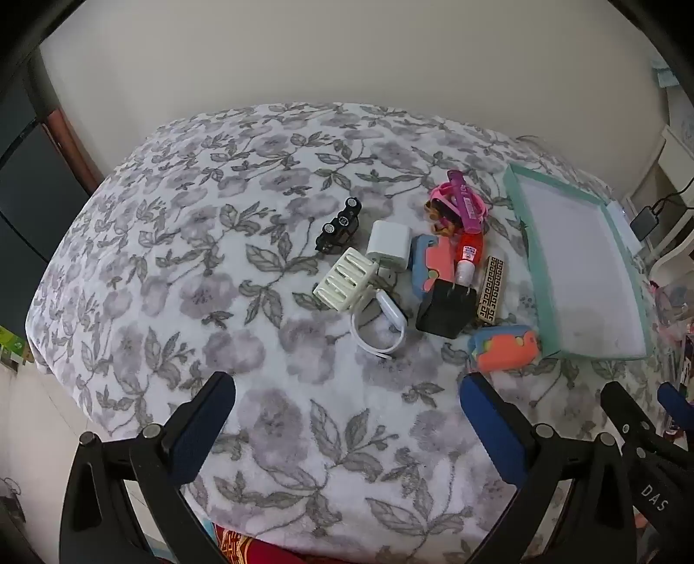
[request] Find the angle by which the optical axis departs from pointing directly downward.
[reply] 30°
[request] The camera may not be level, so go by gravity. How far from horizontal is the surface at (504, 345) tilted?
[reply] 3°
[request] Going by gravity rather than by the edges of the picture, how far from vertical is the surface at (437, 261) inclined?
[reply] 86°
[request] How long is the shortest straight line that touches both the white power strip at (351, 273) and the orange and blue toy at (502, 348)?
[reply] 102 millimetres
